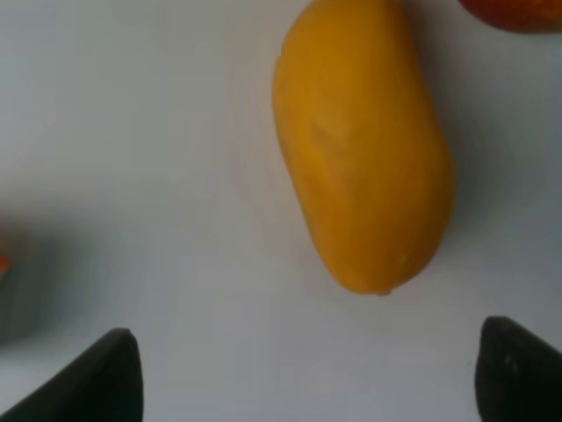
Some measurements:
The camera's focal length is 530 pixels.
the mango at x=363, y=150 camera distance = 16.7 cm.
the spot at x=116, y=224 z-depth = 21.7 cm.
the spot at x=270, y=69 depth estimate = 21.1 cm.
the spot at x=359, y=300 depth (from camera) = 23.7 cm.
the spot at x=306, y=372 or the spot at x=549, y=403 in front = The spot at x=549, y=403.
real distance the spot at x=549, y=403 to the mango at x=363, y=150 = 9.4 cm.
